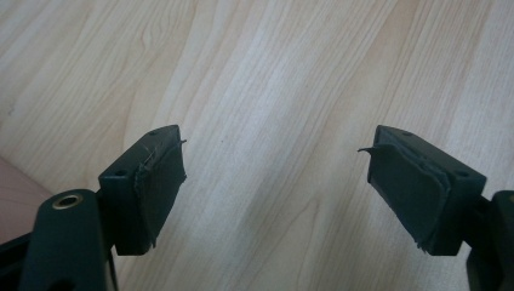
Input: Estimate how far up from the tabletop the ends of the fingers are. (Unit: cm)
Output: 2.6
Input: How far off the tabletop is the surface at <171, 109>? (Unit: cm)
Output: 0.0
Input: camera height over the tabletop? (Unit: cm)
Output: 13.0
